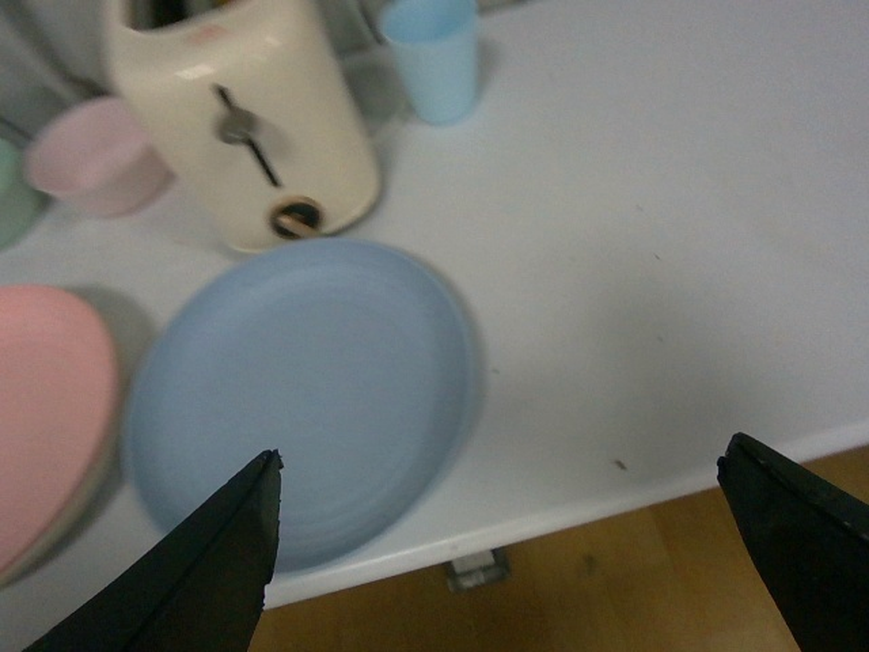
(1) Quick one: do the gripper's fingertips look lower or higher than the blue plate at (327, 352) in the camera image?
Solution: lower
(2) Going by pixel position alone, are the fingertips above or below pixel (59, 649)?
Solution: above
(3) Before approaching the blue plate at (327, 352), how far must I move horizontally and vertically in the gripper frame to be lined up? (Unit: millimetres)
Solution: left 83, down 129
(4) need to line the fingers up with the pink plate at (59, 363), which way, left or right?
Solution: left
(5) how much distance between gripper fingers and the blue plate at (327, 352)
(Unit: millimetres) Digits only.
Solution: 286
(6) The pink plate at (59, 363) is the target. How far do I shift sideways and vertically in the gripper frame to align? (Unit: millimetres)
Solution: left 291, down 151
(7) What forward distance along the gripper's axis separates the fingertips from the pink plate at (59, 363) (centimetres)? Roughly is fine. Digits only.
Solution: 26
